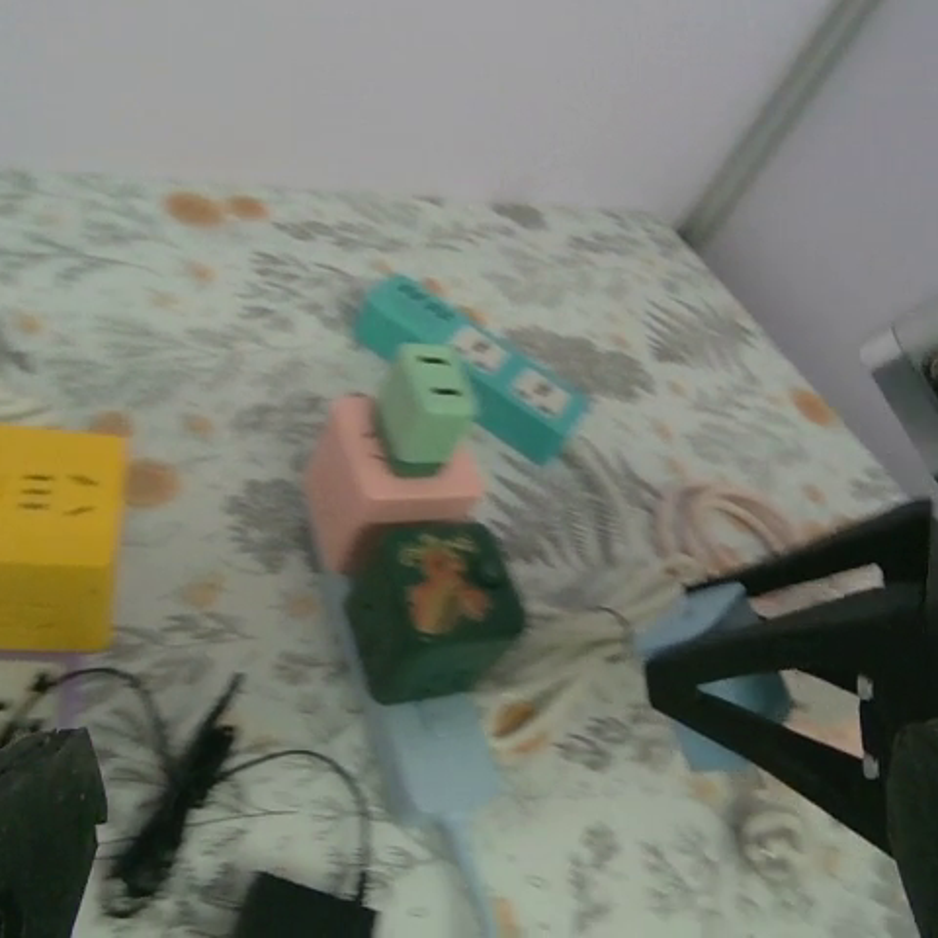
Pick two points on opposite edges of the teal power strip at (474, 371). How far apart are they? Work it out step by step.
True span ≈ 15.6 cm
Edge pixels: (366, 299), (570, 435)
Span in the image = sqrt((570 - 366)^2 + (435 - 299)^2) = 245 px
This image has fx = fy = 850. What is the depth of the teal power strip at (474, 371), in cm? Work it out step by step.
Depth = focal length * true span / span in the image = 850 * 15.6 / 245 = 54.1 cm
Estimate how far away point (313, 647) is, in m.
0.398
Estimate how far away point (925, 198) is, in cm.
72.3
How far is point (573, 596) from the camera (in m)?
0.486
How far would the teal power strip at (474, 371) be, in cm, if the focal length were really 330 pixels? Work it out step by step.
Depth = focal length * true span / span in the image = 330 * 15.6 / 245 = 21.0 cm
